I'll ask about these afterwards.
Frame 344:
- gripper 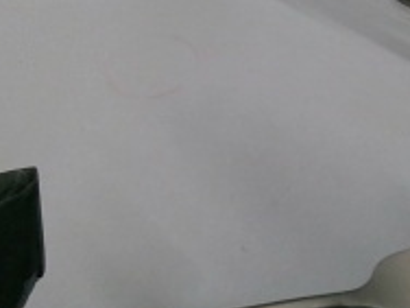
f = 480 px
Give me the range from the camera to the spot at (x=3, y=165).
17.6 centimetres

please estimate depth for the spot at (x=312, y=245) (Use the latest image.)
14.4 centimetres

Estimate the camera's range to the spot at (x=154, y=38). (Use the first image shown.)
21.0 centimetres

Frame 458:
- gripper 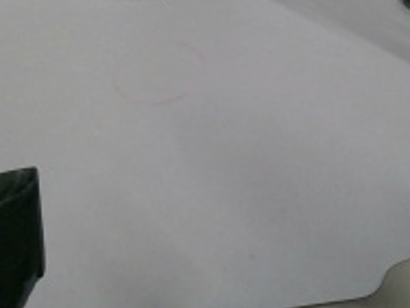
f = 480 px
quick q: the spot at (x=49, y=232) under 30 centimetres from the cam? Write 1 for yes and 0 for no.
1

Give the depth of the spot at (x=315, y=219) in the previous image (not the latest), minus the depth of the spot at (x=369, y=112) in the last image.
-2.5 centimetres

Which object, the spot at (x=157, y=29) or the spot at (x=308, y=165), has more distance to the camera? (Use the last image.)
The spot at (x=157, y=29)

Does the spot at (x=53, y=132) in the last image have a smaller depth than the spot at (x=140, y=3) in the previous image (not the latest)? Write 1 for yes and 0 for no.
1

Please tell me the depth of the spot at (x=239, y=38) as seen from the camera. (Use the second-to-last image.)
20.4 centimetres

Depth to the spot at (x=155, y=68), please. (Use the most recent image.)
20.2 centimetres

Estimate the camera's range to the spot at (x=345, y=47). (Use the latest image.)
19.7 centimetres

